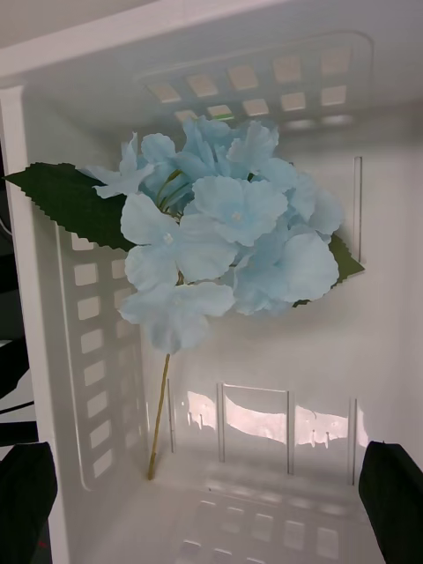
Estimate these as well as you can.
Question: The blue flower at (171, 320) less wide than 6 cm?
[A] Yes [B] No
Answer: [A] Yes

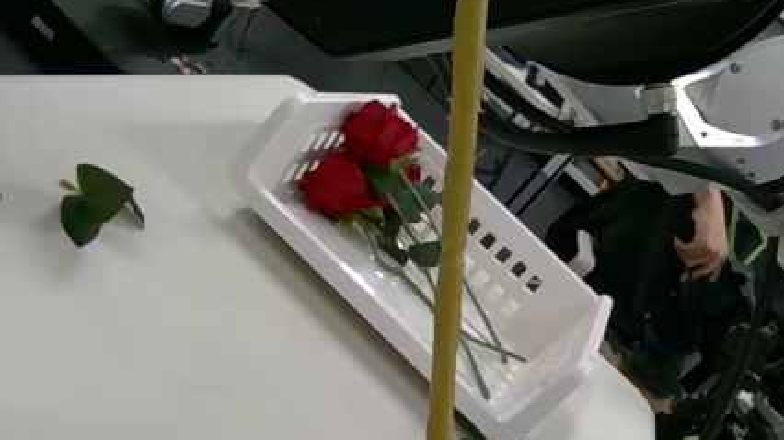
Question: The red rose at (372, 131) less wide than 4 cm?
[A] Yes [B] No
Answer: [B] No

